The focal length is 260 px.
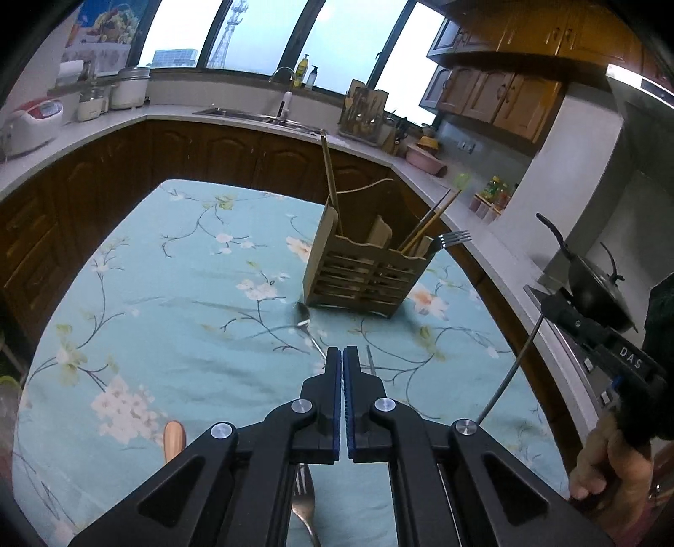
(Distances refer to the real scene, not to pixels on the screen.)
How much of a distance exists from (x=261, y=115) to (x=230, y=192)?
4.084 ft

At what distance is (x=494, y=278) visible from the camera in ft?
2.054

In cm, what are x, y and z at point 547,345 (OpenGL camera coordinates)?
(45.0, -12.4, -42.6)

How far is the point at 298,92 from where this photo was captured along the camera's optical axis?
4.472ft

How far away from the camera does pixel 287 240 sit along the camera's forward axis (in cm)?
46.0

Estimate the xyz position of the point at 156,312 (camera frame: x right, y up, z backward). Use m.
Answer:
(-0.224, -0.029, -0.259)

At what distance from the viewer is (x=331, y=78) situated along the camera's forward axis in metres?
1.423

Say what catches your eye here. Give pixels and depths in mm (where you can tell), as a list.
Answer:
- floral tablecloth (169, 337): 246 mm
- fork (453, 239): 313 mm
- wooden handle (174, 438): 169 mm
- black wok (598, 295)
- slatted wooden utensil holder (367, 274): 340 mm
- metal spoon (301, 314): 346 mm

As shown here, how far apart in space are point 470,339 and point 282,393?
13.98 inches

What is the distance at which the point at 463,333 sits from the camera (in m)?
0.445

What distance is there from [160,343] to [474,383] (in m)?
0.441

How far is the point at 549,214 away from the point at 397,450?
3.466ft

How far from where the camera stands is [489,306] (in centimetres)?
63.8

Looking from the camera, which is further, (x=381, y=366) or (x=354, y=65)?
(x=354, y=65)

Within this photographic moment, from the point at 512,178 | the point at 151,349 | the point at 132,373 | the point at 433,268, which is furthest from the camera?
the point at 512,178

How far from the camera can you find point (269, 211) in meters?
0.519

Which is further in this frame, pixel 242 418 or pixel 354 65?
pixel 354 65

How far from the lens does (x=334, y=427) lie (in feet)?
0.246
